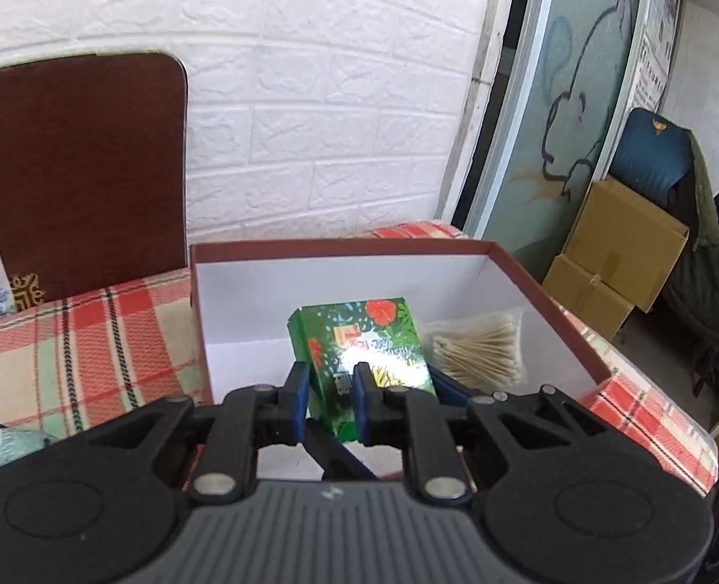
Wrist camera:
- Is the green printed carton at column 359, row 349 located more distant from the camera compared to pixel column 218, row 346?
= No.
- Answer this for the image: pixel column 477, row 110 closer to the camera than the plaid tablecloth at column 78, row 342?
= No.
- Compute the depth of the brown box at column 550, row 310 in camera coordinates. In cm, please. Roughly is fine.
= 32
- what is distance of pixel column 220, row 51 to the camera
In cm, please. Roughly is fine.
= 32
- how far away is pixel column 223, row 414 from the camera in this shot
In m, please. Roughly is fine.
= 0.08
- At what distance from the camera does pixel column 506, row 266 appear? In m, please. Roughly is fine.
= 0.36
